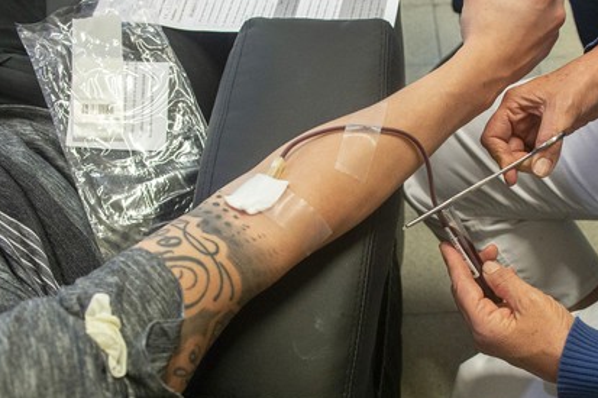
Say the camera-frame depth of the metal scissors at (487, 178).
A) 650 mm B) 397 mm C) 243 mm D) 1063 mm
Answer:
A) 650 mm
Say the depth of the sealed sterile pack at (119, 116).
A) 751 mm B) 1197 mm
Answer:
A) 751 mm
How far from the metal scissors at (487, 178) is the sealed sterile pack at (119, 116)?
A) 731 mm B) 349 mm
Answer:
B) 349 mm
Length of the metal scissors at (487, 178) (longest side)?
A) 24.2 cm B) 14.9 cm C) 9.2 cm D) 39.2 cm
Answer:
B) 14.9 cm
